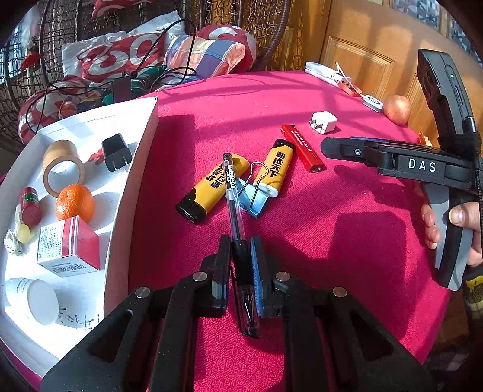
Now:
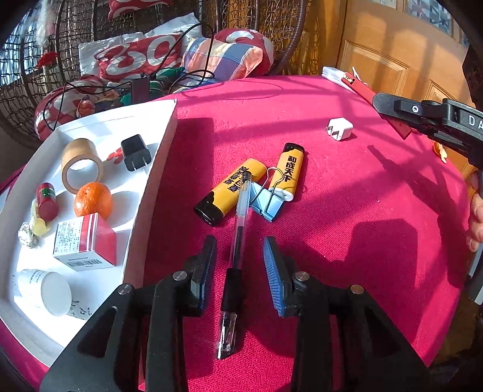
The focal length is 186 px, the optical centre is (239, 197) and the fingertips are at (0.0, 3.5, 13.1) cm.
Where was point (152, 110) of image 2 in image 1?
[132, 108]
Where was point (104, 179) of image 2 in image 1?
[85, 181]
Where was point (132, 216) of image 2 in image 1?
[113, 217]
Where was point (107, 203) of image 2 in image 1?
[89, 206]
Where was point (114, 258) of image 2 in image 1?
[97, 262]
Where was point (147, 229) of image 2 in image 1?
[128, 231]
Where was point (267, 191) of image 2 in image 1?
[251, 187]
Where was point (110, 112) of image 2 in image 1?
[91, 112]
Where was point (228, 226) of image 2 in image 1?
[212, 223]
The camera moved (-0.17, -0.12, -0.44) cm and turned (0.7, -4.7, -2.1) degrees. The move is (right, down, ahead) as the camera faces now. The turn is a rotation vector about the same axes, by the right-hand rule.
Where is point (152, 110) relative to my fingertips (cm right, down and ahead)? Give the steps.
In image 1: (132, 108)
Lens distortion: too large to triangulate
Estimated depth ≈ 21.5 cm
Right of the camera ≈ -11.9 cm
Down from the camera ≈ -11.9 cm
From the fingertips = (right, down, depth) - fingertips = (-11.9, -11.9, 21.5) - (0.0, 3.5, 13.1) = (-11.9, -15.4, 8.4) cm
Would closing now pinch that exact spot? no
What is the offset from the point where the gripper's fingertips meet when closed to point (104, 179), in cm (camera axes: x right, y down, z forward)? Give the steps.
In image 1: (85, 181)
Lens distortion: too large to triangulate
Estimated depth ≈ 17.0 cm
Right of the camera ≈ -15.2 cm
Down from the camera ≈ -2.0 cm
From the fingertips = (right, down, depth) - fingertips = (-15.2, -2.0, 17.0) - (0.0, 3.5, 13.1) = (-15.2, -5.5, 3.9) cm
Would closing now pinch that exact spot? no
